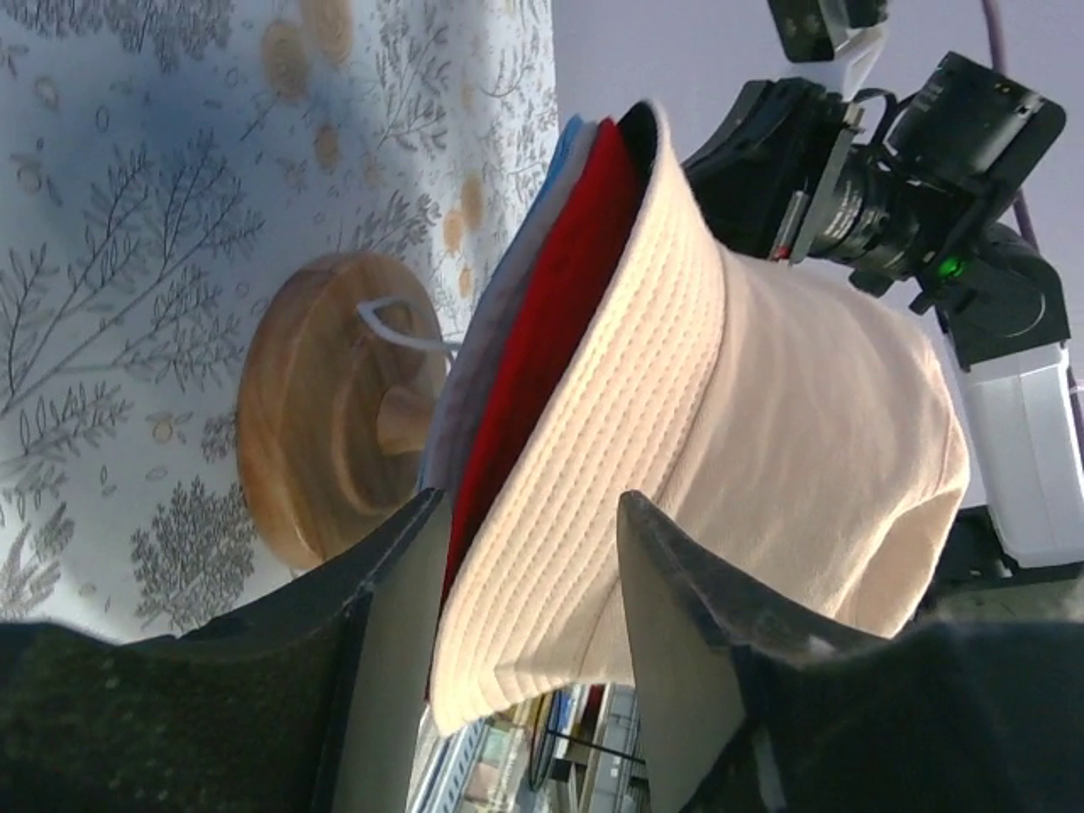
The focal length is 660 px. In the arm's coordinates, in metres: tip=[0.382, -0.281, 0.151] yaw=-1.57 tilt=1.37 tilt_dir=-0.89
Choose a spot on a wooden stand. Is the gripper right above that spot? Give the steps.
Wooden stand: at (331, 432)
Where the gripper would land: (54, 454)
Offset right in the image ~ 0.098 m
Offset up in the image ~ -0.016 m (as if seen from straight overhead; perspective puts the point's pixel above the landing spot)
Image right, in the arm's axes = (cos(yaw), sin(yaw)) = (cos(-1.57), sin(-1.57)) = (0.001, -1.000)
Image up, in the arm's axes = (-sin(yaw), cos(yaw)) = (1.000, 0.001)
Move = offset right * image right + offset up * image up = 0.098 * (0.001, -1.000) + (-0.016) * (1.000, 0.001) = (-0.016, -0.098) m
New position = tip + move = (0.382, -0.281) + (-0.016, -0.098) = (0.366, -0.379) m
Length of the move = sqrt((-0.016)**2 + (-0.098)**2) = 0.099 m
Lined up (within 0.02 m)? 0.099 >= 0.02, so no
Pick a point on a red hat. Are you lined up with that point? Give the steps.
Red hat: at (551, 324)
Where the gripper would land: (54, 454)
Offset right in the image ~ 0.039 m
Offset up in the image ~ 0.036 m
Image right, in the arm's axes = (cos(yaw), sin(yaw)) = (cos(-1.57), sin(-1.57)) = (0.001, -1.000)
Image up, in the arm's axes = (-sin(yaw), cos(yaw)) = (1.000, 0.001)
Move = offset right * image right + offset up * image up = 0.039 * (0.001, -1.000) + 0.036 * (1.000, 0.001) = (0.036, -0.039) m
New position = tip + move = (0.382, -0.281) + (0.036, -0.039) = (0.418, -0.320) m
Length of the move = sqrt(0.036**2 + (-0.039)**2) = 0.053 m
Lined up (within 0.02 m)? 0.053 >= 0.02, so no
